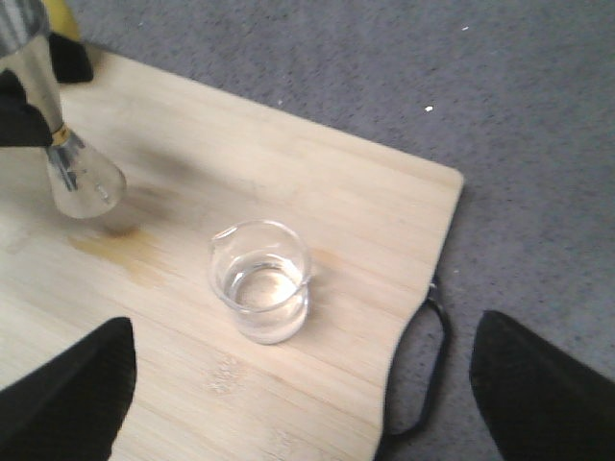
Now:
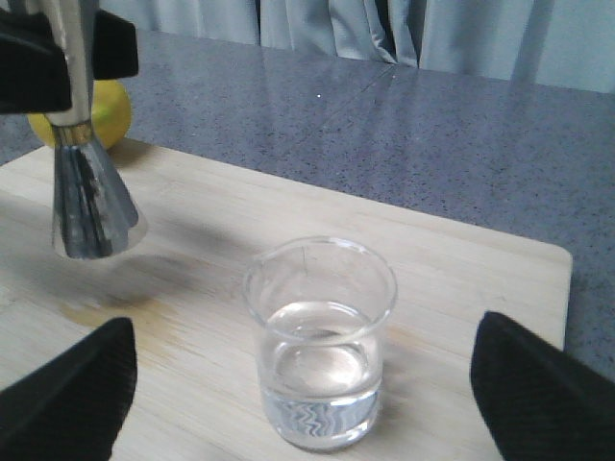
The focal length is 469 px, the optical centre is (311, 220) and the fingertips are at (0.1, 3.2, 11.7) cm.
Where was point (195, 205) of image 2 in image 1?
[157, 129]
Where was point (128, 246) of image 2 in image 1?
[113, 203]
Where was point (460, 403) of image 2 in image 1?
[360, 307]
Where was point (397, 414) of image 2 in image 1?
[318, 316]
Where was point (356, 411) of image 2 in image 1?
[291, 317]
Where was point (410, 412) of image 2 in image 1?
[327, 314]
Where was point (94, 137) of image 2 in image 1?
[70, 133]
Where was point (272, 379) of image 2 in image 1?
[233, 305]
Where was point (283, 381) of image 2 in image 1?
[241, 306]
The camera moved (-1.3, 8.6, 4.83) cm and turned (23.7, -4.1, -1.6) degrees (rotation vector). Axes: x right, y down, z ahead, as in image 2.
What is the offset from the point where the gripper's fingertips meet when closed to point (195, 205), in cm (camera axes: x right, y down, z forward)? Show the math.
In image 1: (157, 129)
Lens distortion: small
Without the rotation = (157, 129) rotated by (-23.7, 4.1, 1.6) degrees = (193, 322)
Disparity in y = 322 − 205 = 117 px
Pixels from centre = 322 − 220 = 102 px
Depth = (focal length × move down − pixels from centre × move ahead) ÷ disparity = (469 × 8.6 − 102 × 4.83) ÷ 117 = (4033.4 − 492.66) ÷ 117 = 3540.74 ÷ 117 = 30.3 cm
Right of the camera = (x − centre x) × depth ÷ focal length = (195 − 311) × 30.3 ÷ 469 = -7.5 cm
Down from the camera = (y − centre y) × depth ÷ focal length = (205 − 220) × 30.3 ÷ 469 = -1.0 cm
Offset = (right, down, depth) − fingertips = (-7.5, -1.0, 30.3) − (0.1, 3.2, 11.7) = (-7.6, -4.2, 18.6) cm
Between the fingers? no
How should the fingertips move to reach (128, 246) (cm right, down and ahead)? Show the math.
In image 1: (113, 203)
Lens distortion: small
Without the rotation = (113, 203) rotated by (-23.7, 4.1, 1.6) degrees = (137, 398)
Disparity in y = 398 − 246 = 152 px
Pixels from centre = 398 − 220 = 178 px
Depth = (focal length × move down − pixels from centre × move ahead) ÷ disparity = (469 × 8.6 − 178 × 4.83) ÷ 152 = (4033.4 − 859.74) ÷ 152 = 3173.66 ÷ 152 = 20.9 cm
Right of the camera = (x − centre x) × depth ÷ focal length = (128 − 311) × 20.9 ÷ 469 = -8.2 cm
Down from the camera = (y − centre y) × depth ÷ focal length = (246 − 220) × 20.9 ÷ 469 = 1.2 cm
Offset = (right, down, depth) − fingertips = (-8.2, 1.2, 20.9) − (0.1, 3.2, 11.7) = (-8.3, -2.0, 9.2) cm
Between the fingers? no
